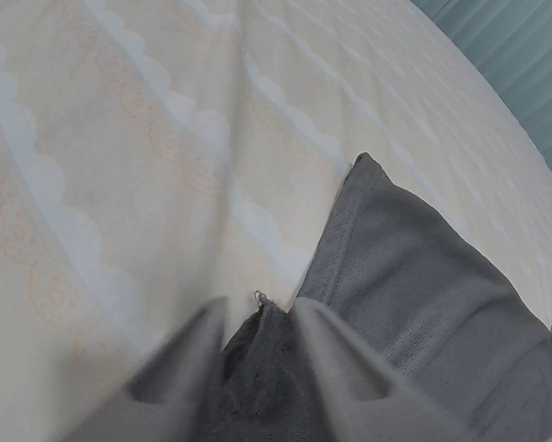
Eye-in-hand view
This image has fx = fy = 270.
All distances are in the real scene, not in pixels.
the spot at (339, 26) to the spot at (389, 185) straight line = 25 cm
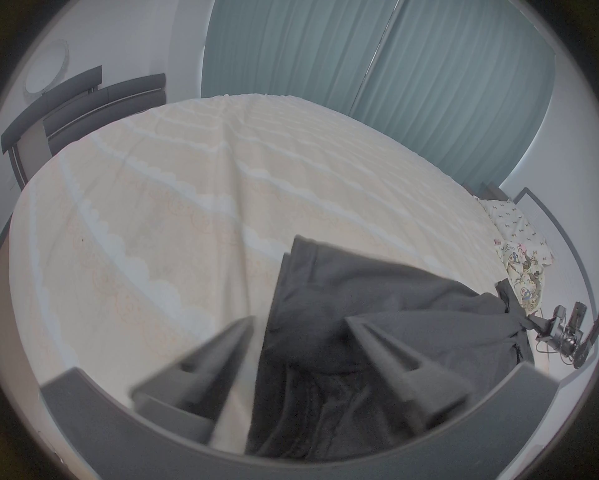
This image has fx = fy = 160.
the spot at (322, 241) to the spot at (238, 252) straight line = 7 cm
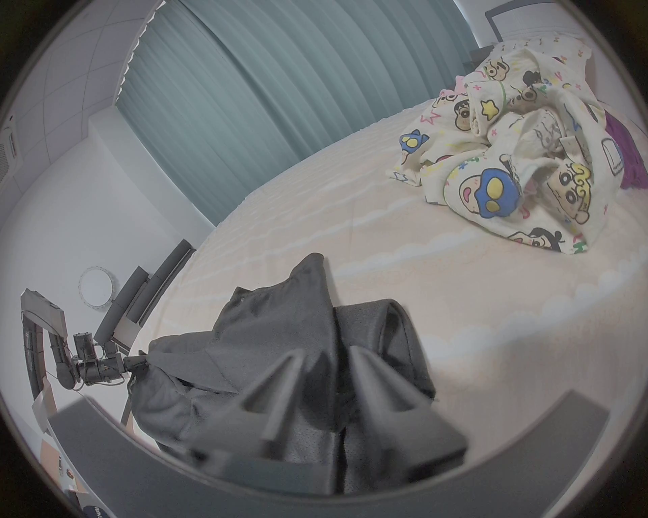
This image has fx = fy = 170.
the spot at (227, 326) to the spot at (435, 300) straight line = 22 cm
